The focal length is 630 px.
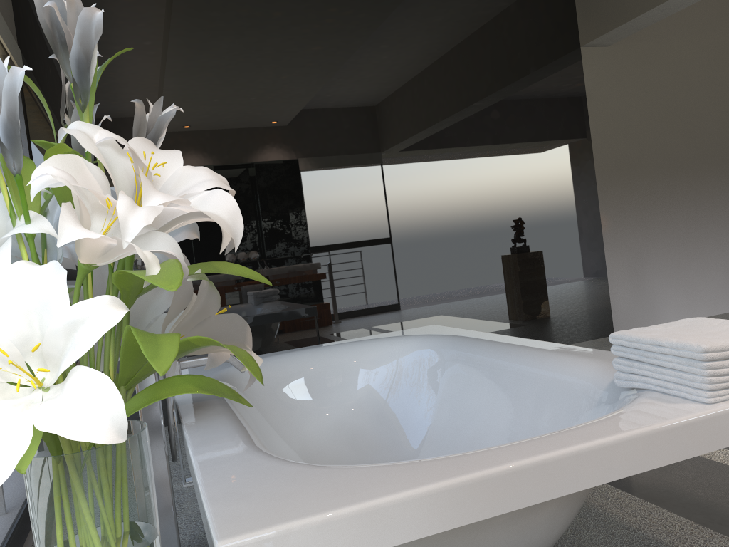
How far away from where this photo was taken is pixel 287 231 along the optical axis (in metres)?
4.19

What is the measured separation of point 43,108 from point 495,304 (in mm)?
3271

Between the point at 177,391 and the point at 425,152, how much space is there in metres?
3.99

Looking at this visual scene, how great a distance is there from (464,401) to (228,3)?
9.95ft

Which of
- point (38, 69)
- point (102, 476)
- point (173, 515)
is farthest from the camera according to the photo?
point (38, 69)

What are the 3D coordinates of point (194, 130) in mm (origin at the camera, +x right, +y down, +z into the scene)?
(-1078, -866, 4006)

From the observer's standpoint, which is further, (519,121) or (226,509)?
(519,121)

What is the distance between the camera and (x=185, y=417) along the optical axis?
1846 millimetres

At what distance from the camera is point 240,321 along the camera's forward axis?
0.79 metres

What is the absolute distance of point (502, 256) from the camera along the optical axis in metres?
4.73

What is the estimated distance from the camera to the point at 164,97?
3947mm

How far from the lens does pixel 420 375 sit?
2.79 m

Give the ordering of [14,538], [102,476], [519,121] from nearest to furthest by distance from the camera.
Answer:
[102,476] → [14,538] → [519,121]

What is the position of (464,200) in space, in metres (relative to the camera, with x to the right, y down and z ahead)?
(0.73, -0.49, 4.64)

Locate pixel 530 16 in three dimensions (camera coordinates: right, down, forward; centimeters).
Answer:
(127, -193, 486)

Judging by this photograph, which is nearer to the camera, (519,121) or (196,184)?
(196,184)

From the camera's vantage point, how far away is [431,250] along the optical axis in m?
4.54

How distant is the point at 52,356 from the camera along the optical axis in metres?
0.61

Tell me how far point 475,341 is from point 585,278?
108 inches

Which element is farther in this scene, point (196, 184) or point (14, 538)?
point (14, 538)

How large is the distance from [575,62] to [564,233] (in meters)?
1.36

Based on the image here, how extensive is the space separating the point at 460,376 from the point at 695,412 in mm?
1300

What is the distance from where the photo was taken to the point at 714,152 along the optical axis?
5452 millimetres
